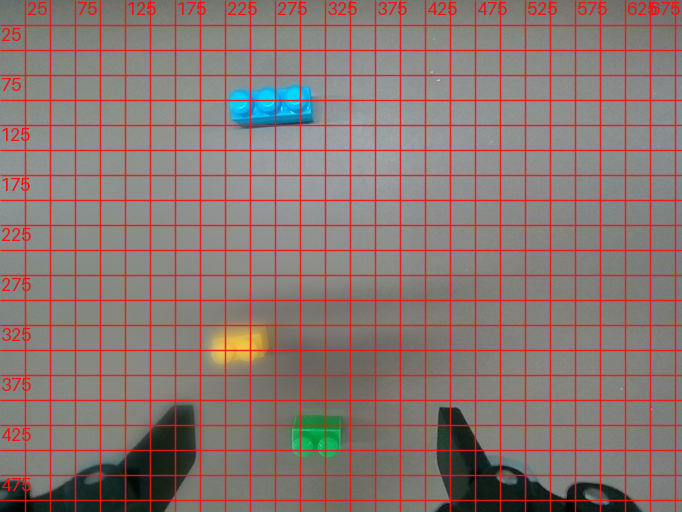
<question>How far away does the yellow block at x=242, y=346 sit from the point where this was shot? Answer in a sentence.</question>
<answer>The yellow block at x=242, y=346 has a depth from the camera of 50.0 centimeters.</answer>
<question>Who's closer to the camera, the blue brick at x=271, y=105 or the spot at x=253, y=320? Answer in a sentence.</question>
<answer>Between the blue brick at x=271, y=105 and the spot at x=253, y=320, the one more in the foreground is the blue brick at x=271, y=105.</answer>
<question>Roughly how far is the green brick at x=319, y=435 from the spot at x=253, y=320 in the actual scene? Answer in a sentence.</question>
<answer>The green brick at x=319, y=435 and the spot at x=253, y=320 sit about 17.1 centimeters from each other.</answer>
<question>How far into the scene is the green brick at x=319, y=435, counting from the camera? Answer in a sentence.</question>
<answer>The camera sees the green brick at x=319, y=435 at a depth of 52.8 centimeters.</answer>
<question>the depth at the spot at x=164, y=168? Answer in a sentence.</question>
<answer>Seen from the camera, the spot at x=164, y=168 lies at a depth of 52.5 centimeters.</answer>
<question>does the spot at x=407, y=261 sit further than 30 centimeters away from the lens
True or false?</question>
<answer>true</answer>
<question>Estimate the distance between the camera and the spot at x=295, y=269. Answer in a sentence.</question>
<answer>From the lens, the spot at x=295, y=269 is about 54.2 centimeters away.</answer>
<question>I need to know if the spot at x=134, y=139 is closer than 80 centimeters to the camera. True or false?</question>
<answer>true</answer>
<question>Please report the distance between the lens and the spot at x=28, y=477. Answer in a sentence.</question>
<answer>In camera coordinates, the spot at x=28, y=477 has a depth of 57.6 centimeters.</answer>
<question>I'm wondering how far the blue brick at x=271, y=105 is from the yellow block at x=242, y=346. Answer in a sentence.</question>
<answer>The distance separating the yellow block at x=242, y=346 and the blue brick at x=271, y=105 is roughly 28.5 centimeters.</answer>
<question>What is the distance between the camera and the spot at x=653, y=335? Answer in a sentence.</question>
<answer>The distance between the lens and the spot at x=653, y=335 is 55.4 centimeters.</answer>
